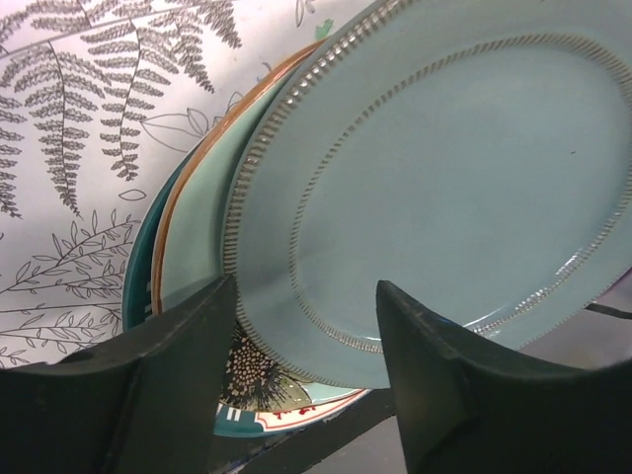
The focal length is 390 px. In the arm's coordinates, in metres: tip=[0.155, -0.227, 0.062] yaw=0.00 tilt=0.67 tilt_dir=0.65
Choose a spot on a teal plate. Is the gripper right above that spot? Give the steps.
Teal plate: at (233, 424)
Spot straight below the gripper: (287, 271)
Error right in the picture: about -0.029 m
Error up in the picture: about -0.088 m
Picture right, in the arm's axes = (cos(yaw), sin(yaw)) = (cos(0.00), sin(0.00)) = (1.000, 0.000)
Picture up, in the arm's axes = (-sin(yaw), cos(yaw)) = (0.000, 1.000)
Move = error right * picture right + error up * picture up = -0.029 * (1.000, 0.000) + (-0.088) * (0.000, 1.000) = (-0.029, -0.088) m
Goal = tip + move = (0.155, -0.227) + (-0.029, -0.088) = (0.126, -0.315) m
Distance to move = sqrt((-0.029)^2 + (-0.088)^2) = 0.093 m
Lined up (within 0.02 m)? 0.093 >= 0.02, so no
